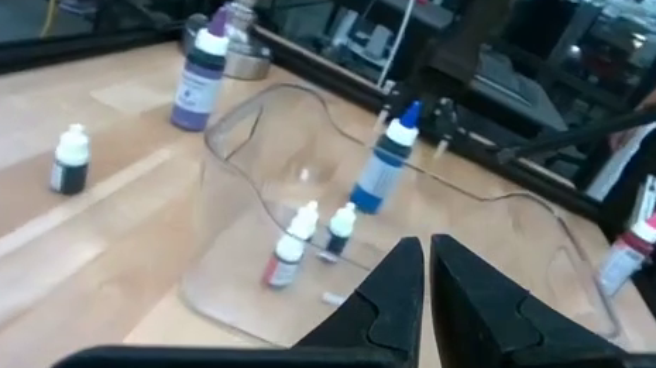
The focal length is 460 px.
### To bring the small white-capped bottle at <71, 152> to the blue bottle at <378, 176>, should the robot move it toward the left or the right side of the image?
right

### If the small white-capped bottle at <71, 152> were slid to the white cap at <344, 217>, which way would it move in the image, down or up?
down

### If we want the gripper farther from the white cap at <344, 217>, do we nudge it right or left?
right

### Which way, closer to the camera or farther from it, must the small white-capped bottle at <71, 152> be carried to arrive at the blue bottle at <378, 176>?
farther

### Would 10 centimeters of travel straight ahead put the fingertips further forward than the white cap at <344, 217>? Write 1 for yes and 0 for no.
0

